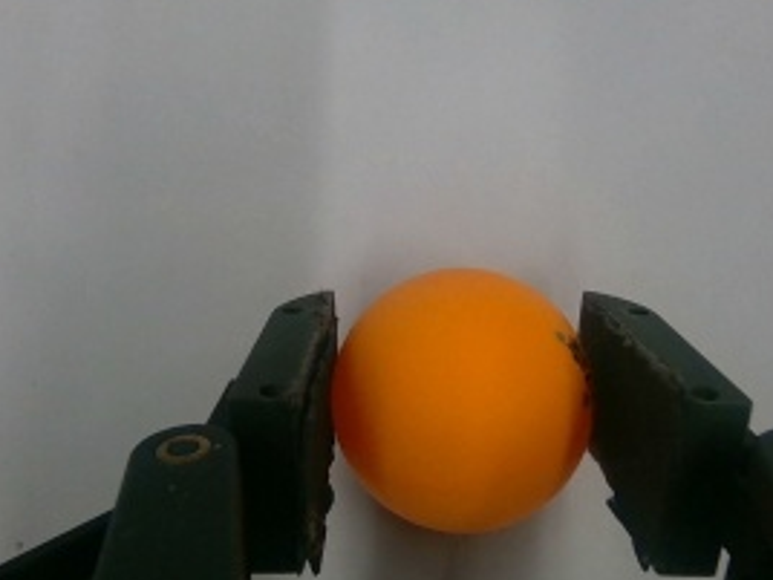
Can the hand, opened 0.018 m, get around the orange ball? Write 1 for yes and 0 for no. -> 0
